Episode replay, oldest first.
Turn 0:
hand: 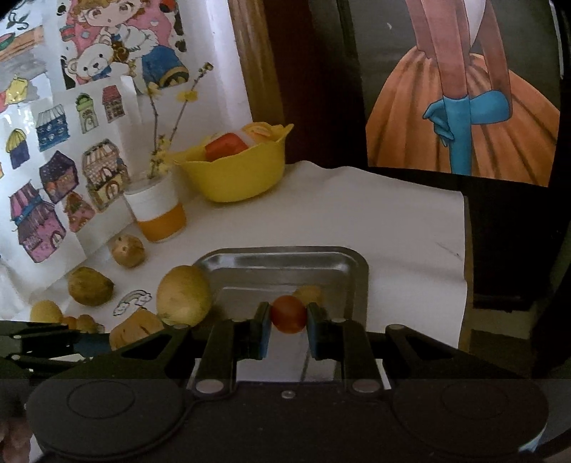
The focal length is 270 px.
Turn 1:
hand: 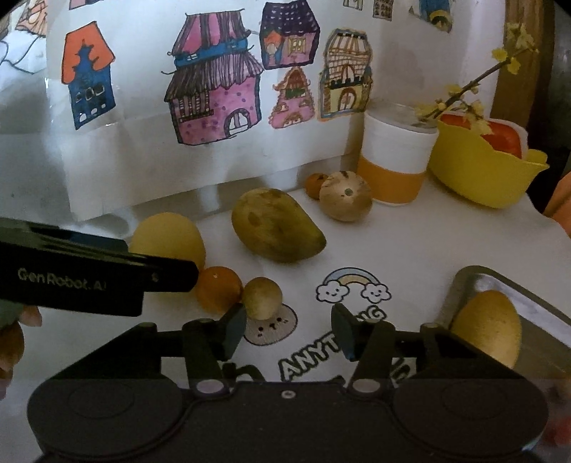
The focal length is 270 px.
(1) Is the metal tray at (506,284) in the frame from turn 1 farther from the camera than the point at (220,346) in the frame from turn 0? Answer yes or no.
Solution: yes
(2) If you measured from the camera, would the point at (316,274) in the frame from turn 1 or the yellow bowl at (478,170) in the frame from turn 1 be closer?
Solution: the point at (316,274) in the frame from turn 1
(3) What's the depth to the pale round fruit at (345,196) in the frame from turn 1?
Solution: approx. 0.234m
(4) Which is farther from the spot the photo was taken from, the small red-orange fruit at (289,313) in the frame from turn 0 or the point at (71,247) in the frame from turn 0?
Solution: the point at (71,247) in the frame from turn 0
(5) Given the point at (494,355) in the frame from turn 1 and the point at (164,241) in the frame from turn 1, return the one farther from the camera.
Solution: the point at (164,241) in the frame from turn 1
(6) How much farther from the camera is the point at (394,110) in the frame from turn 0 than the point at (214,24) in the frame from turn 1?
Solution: 0.446m
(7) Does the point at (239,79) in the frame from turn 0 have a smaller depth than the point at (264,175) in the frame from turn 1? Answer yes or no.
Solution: no
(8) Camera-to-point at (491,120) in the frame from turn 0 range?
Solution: approx. 0.478m
